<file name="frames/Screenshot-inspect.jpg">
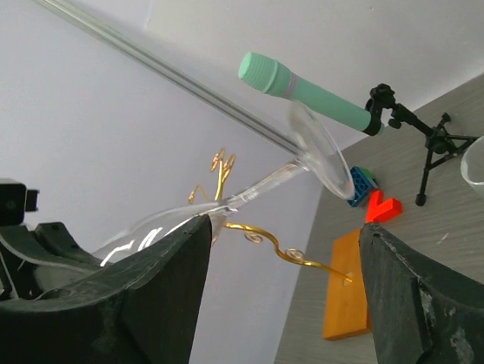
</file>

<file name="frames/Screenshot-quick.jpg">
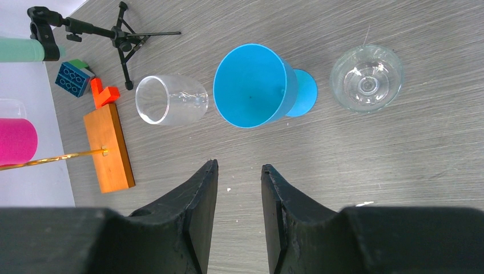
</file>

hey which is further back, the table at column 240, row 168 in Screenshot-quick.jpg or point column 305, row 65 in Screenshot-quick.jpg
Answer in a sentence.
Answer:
In terms of distance to the camera, between the table at column 240, row 168 in Screenshot-quick.jpg and point column 305, row 65 in Screenshot-quick.jpg the larger belongs to the table at column 240, row 168 in Screenshot-quick.jpg.
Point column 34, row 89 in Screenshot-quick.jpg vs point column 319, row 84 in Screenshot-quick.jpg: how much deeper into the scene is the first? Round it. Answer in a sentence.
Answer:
The difference in camera distance, point column 34, row 89 in Screenshot-quick.jpg minus point column 319, row 84 in Screenshot-quick.jpg, is 17 inches.
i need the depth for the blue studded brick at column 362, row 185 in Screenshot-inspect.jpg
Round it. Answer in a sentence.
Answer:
The estimated depth of the blue studded brick at column 362, row 185 in Screenshot-inspect.jpg from the camera is 30 inches.
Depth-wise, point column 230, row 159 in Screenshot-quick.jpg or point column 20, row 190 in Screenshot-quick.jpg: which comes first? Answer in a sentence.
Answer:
Depth-wise, of point column 230, row 159 in Screenshot-quick.jpg and point column 20, row 190 in Screenshot-quick.jpg, the nearer is point column 230, row 159 in Screenshot-quick.jpg.
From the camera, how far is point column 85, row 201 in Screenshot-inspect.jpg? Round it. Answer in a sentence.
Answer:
Looking through the camera, point column 85, row 201 in Screenshot-inspect.jpg is about 34 inches away.
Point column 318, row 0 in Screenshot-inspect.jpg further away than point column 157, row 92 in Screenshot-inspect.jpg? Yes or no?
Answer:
no
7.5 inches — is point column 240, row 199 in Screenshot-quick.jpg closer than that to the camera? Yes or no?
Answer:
no
